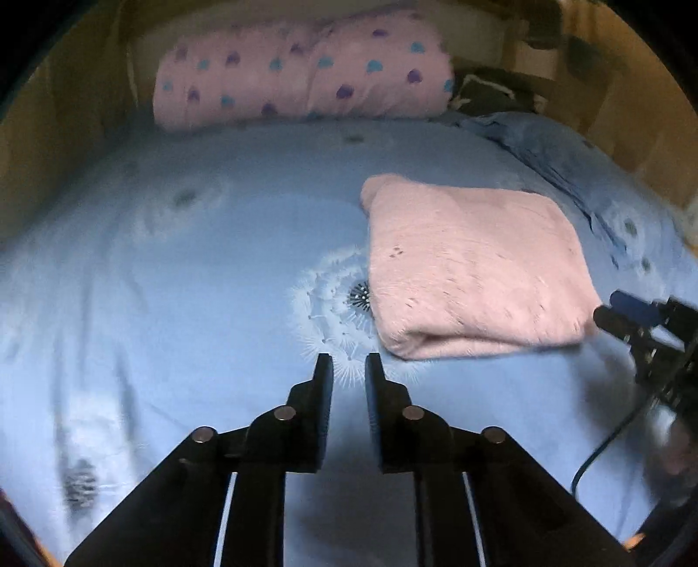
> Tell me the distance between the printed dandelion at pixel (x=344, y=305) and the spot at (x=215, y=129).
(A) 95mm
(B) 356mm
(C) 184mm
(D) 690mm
(D) 690mm
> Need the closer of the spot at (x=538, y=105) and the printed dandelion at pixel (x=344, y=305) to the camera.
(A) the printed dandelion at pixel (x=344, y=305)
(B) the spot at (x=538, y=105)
(A) the printed dandelion at pixel (x=344, y=305)
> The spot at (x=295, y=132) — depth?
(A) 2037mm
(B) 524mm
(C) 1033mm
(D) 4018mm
(B) 524mm
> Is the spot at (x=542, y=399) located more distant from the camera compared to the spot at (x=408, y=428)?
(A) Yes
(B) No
(A) Yes
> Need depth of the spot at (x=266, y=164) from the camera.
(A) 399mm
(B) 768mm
(A) 399mm
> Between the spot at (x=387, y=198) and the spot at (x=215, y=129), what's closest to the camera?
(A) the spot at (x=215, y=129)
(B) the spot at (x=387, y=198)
(B) the spot at (x=387, y=198)
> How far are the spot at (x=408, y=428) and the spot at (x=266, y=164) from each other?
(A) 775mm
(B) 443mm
(B) 443mm
